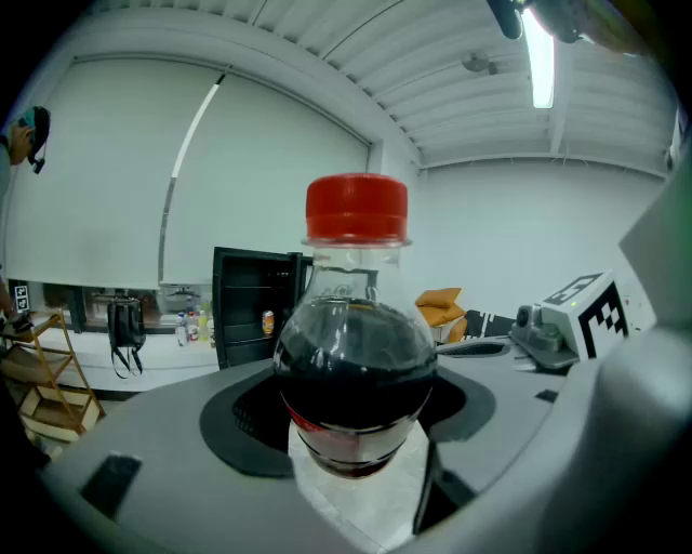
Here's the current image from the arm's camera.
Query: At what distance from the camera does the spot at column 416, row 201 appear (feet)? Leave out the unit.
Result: 7.2
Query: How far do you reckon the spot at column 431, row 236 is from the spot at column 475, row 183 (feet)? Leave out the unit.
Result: 3.2
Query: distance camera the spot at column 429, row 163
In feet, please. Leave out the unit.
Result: 6.5
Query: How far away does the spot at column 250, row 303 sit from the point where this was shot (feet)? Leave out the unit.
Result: 3.0
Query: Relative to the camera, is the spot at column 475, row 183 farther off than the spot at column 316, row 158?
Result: yep
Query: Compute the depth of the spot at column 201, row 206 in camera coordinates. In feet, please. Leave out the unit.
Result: 2.7
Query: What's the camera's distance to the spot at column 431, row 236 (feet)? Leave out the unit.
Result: 7.0
